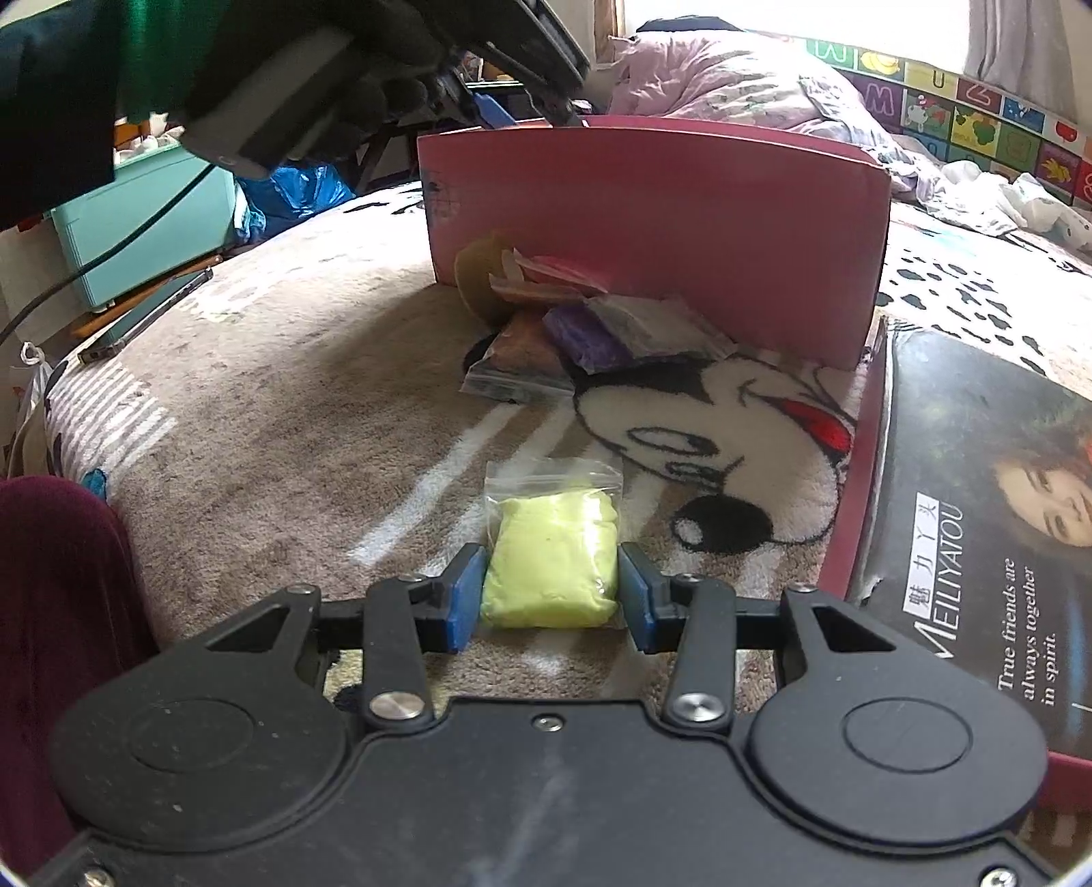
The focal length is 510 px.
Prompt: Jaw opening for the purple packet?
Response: Maybe 2 centimetres.

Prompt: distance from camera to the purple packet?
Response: About 23 centimetres from the camera.

